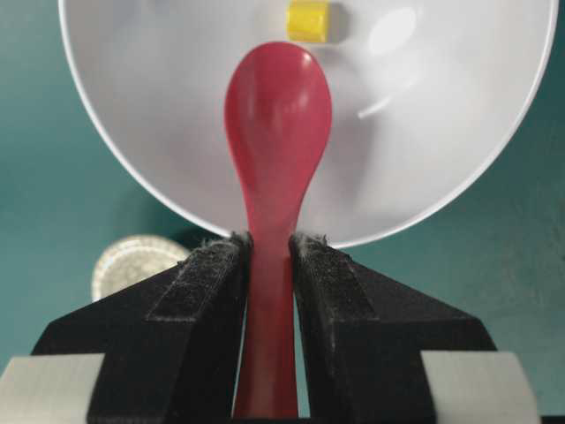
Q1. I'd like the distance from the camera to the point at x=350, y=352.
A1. Approximately 7.9 cm

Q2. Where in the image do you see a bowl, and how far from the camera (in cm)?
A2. x=441, y=159, 18.8 cm

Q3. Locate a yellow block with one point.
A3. x=308, y=19

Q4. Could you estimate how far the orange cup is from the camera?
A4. Not in view

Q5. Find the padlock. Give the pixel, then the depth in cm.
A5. No padlock in this image

